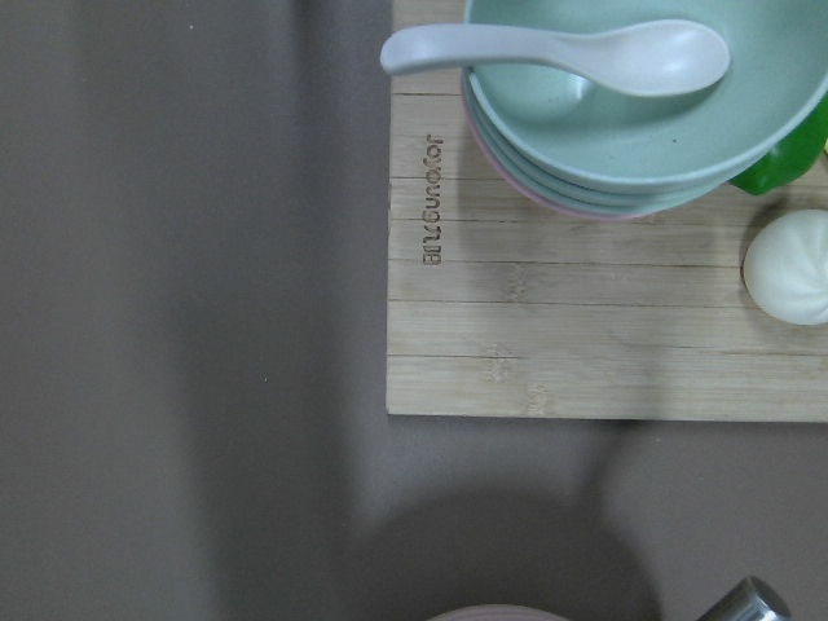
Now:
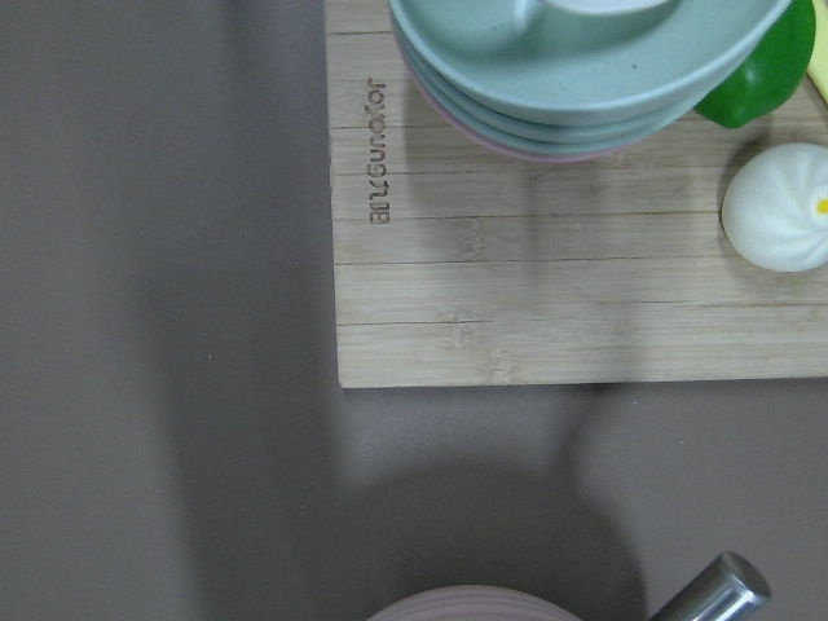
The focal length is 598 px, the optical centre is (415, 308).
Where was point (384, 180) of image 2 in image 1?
[437, 225]
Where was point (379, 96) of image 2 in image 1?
[437, 151]
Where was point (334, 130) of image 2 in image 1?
[394, 178]
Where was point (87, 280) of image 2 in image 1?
[158, 303]
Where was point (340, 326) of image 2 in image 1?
[390, 357]
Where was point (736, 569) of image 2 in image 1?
[758, 592]
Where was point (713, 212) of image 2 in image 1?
[735, 267]
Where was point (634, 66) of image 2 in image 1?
[674, 141]
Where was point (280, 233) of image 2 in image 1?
[338, 269]
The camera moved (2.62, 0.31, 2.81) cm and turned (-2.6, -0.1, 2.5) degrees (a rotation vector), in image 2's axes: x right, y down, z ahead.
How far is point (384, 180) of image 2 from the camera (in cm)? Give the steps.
In image 1: (437, 225)
Lens distortion: small
Corrected for the turn = (437, 225) rotated by (2.6, 0.1, -2.5) degrees = (434, 196)
Disparity in x = 434 - 384 = 50 px
Pixels from centre = 434 - 415 = 19 px
Depth = (focal length * move right - pixels from centre * move ahead) / disparity = (598 * 2.62 - 19 * 2.81) / 50 = (1566.76 - 53.39) / 50 = 1513.37 / 50 = 30.3 cm
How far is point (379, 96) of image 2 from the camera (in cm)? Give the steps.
In image 1: (437, 151)
Lens distortion: small
Corrected for the turn = (437, 151) rotated by (2.6, 0.1, -2.5) degrees = (431, 121)
Disparity in x = 431 - 379 = 52 px
Pixels from centre = 431 - 415 = 16 px
Depth = (focal length * move right - pixels from centre * move ahead) / disparity = (598 * 2.62 - 16 * 2.81) / 52 = (1566.76 - 44.96) / 52 = 1521.8 / 52 = 29.3 cm
